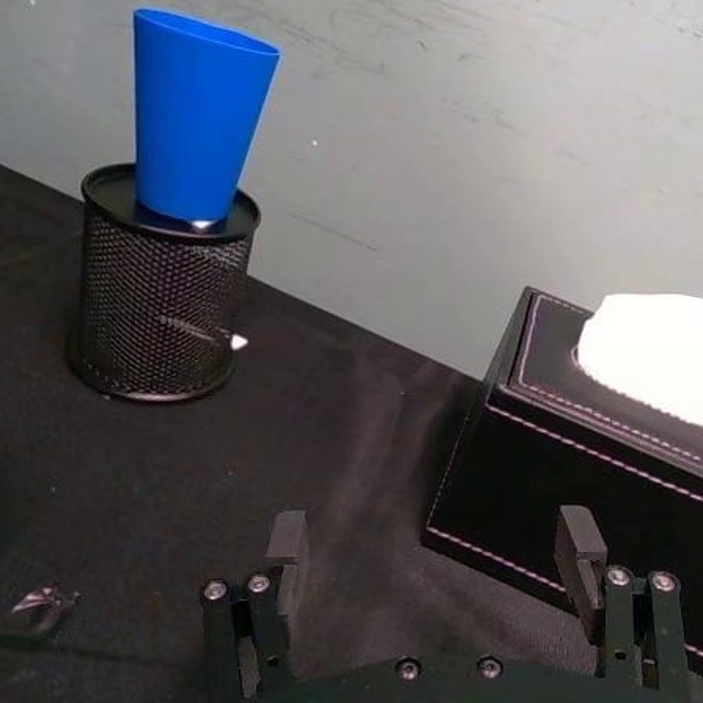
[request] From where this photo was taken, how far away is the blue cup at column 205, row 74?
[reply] 25.2 centimeters
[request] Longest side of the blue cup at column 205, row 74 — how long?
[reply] 9.2 centimeters
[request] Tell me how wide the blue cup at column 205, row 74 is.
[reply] 5.0 centimeters
